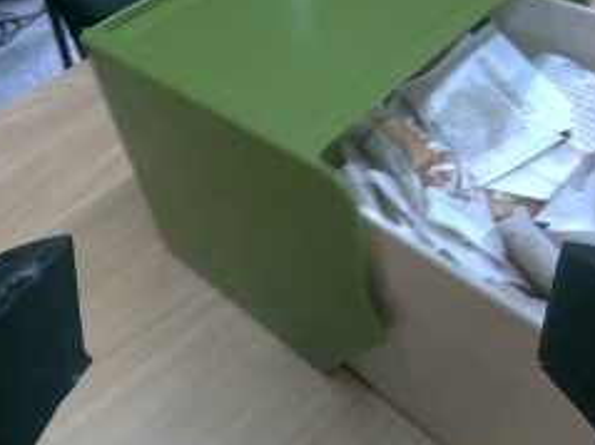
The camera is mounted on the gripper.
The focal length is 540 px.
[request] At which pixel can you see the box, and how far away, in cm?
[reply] 494,411, 17 centimetres
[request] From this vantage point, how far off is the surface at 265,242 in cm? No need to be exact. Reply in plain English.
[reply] That's 20 centimetres.
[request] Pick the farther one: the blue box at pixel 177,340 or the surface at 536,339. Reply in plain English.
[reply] I can't tell, because I don't see any blue box.
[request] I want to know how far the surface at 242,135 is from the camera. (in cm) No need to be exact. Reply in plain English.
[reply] Roughly 17 centimetres from the viewpoint.
